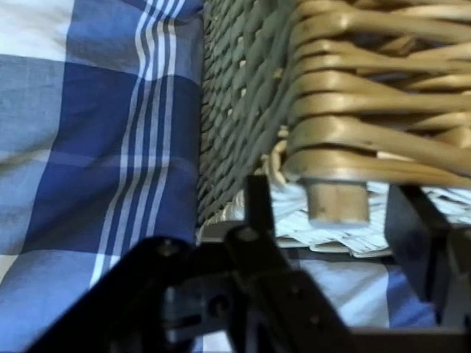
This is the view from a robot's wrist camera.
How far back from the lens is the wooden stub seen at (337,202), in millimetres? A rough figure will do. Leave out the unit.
154

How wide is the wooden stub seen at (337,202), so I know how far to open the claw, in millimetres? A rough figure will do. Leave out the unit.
12

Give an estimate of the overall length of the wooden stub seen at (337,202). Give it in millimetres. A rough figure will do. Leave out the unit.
18

